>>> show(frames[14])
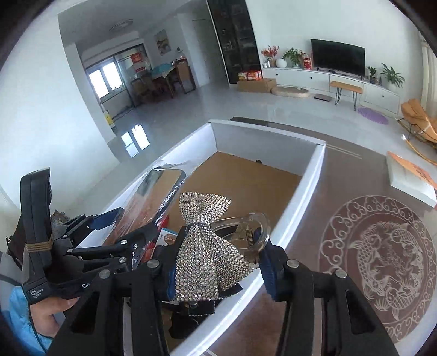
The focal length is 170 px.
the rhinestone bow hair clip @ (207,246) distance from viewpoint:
10 centimeters
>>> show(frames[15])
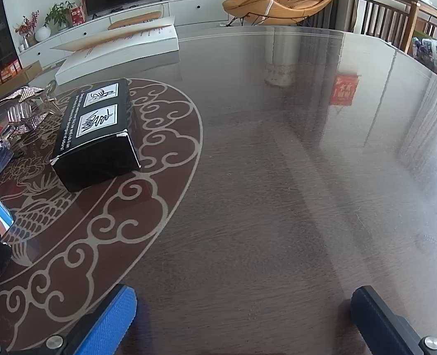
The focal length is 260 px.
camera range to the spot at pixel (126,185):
16 centimeters
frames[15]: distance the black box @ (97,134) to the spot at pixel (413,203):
21 centimeters
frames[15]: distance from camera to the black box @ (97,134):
15 centimeters
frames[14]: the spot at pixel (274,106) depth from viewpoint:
201 centimeters
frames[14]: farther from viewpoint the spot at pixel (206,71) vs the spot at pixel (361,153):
the spot at pixel (206,71)
